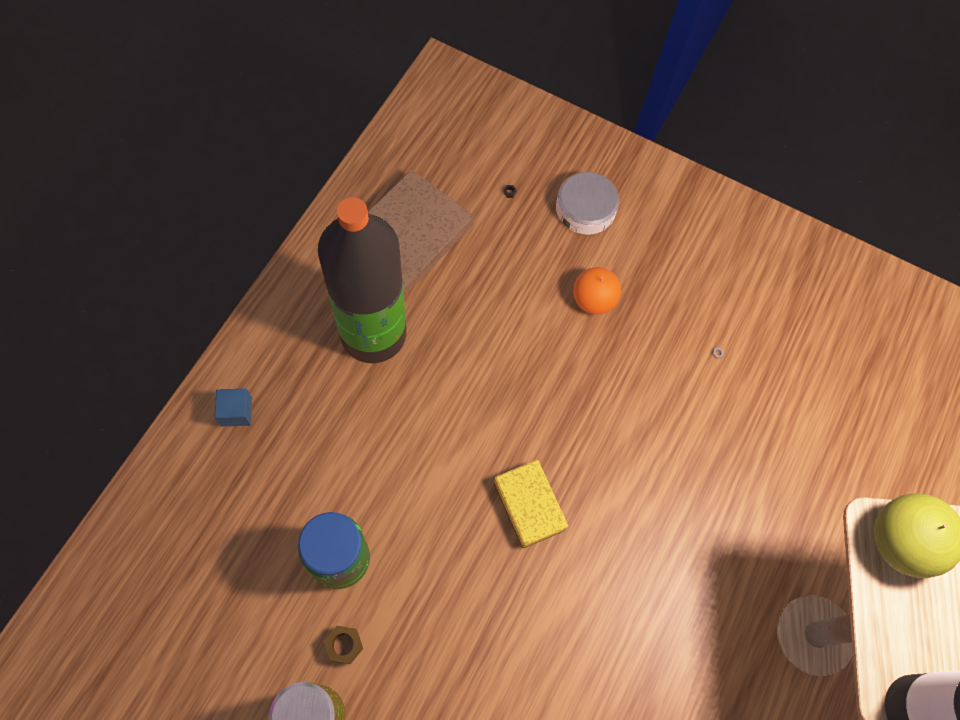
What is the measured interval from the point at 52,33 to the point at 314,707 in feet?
7.458

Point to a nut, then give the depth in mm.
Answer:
(331,642), 1022 mm

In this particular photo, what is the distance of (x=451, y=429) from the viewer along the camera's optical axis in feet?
3.743

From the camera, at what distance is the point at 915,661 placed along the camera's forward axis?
81.2cm

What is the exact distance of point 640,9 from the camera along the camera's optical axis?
102.99 inches

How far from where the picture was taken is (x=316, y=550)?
967 millimetres

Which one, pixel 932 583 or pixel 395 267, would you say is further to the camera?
pixel 395 267

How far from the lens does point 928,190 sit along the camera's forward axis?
2.431 metres

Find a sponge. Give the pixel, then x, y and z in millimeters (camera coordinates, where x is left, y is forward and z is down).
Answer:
(530, 504), at (-61, 1082, 174)

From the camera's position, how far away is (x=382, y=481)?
1.113 meters

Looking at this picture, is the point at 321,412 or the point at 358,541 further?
the point at 321,412

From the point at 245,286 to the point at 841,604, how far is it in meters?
1.617

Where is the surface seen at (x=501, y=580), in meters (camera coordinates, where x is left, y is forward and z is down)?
(-0.026, 1.075, 0.264)

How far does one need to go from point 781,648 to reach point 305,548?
56.8 cm

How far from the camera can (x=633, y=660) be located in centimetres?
104.8

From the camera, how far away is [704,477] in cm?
113.2

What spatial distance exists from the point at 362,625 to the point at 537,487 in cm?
26.3

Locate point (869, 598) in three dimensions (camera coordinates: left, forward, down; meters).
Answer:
(-0.361, 0.831, 0.221)

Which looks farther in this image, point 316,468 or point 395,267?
point 316,468
